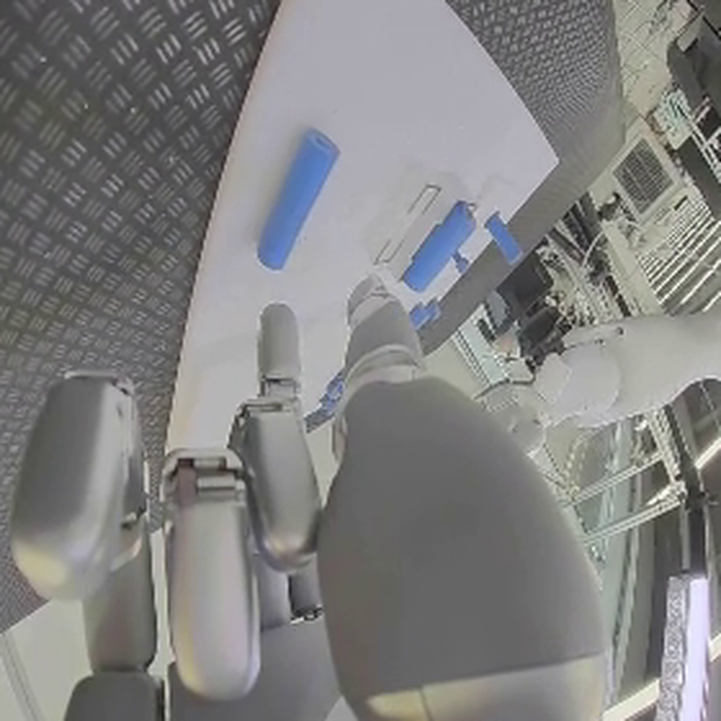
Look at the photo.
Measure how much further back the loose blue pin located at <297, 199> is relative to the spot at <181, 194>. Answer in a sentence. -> From the camera, the loose blue pin located at <297, 199> is more distant than the spot at <181, 194> by 1.1 inches.
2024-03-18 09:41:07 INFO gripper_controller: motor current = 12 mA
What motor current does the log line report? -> 12 mA
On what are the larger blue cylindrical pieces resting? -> On a white surface
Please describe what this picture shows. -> A grey robotic hand reaches over a white surface holding several blue objects, with a dark textured floor or mat to one side and cluttered equipment in the background.
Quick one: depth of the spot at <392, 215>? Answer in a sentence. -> The camera sees the spot at <392, 215> at a depth of 8.7 inches.
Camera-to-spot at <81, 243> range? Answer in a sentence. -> The camera is separated from the spot at <81, 243> by 3.9 inches.
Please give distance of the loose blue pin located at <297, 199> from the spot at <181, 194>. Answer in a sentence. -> As the crow flies, the loose blue pin located at <297, 199> to the spot at <181, 194> is 2.0 inches.
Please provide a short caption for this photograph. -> Robotic hand above blue pieces
